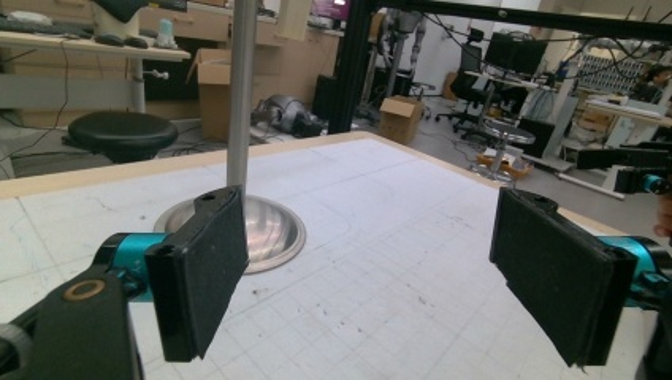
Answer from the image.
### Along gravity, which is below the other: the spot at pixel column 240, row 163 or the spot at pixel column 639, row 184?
The one that's lower is the spot at pixel column 240, row 163.

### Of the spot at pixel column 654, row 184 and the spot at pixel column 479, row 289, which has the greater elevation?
The one that's higher is the spot at pixel column 654, row 184.

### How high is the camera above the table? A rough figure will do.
The lens's height over the table is 204 mm.

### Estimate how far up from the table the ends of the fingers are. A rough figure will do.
The fingertips are 152 mm off the table.

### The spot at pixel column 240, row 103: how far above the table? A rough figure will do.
Relative to the table, the height of the spot at pixel column 240, row 103 is 131 mm.

